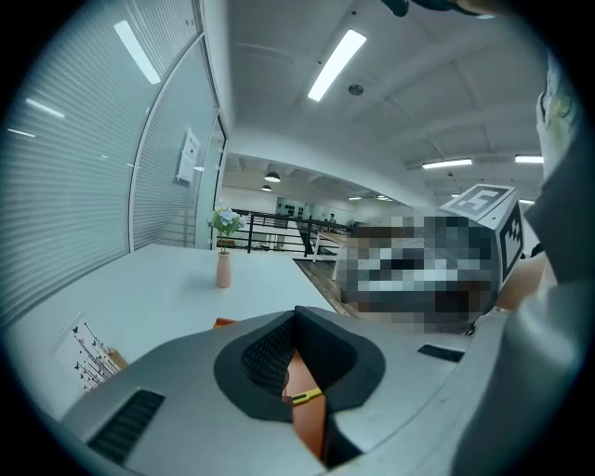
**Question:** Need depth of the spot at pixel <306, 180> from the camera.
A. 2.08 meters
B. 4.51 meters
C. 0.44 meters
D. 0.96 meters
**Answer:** B

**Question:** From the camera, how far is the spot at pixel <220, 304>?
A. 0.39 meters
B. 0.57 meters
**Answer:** A

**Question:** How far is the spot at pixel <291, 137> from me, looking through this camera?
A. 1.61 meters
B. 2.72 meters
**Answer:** B

